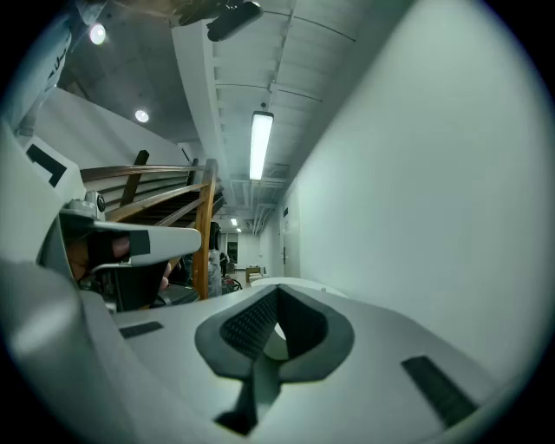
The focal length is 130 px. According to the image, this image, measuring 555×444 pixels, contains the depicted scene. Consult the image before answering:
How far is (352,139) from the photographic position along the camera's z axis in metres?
0.709

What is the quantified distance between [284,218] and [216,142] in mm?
1633

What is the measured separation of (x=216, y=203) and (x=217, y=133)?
4.408 feet

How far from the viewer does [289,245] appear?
2.075 metres

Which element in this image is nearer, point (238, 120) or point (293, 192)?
point (238, 120)

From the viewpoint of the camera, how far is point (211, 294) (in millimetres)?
1605

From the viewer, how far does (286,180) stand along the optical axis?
216.1 centimetres

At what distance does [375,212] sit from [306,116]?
4.235 feet

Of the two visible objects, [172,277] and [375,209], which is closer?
[375,209]

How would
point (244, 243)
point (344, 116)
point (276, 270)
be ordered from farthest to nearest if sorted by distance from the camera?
point (244, 243), point (276, 270), point (344, 116)

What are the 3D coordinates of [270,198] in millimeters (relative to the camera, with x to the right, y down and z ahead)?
(-182, -584, 3160)

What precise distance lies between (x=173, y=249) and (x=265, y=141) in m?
1.422

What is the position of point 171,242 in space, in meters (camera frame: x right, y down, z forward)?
(-0.086, 0.017, 0.089)

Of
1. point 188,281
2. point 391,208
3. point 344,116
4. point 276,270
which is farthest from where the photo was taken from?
point 276,270

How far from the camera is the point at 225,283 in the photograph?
234.2 centimetres

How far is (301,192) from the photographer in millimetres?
1600

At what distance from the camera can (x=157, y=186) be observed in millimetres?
2002

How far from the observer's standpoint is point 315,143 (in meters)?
1.208

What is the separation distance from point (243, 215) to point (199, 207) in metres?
2.343

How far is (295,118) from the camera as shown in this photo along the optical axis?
1.230 meters

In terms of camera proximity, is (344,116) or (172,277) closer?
(344,116)

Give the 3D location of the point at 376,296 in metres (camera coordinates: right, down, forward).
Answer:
(0.516, 0.386, 0.532)

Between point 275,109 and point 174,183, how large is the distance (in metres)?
2.807
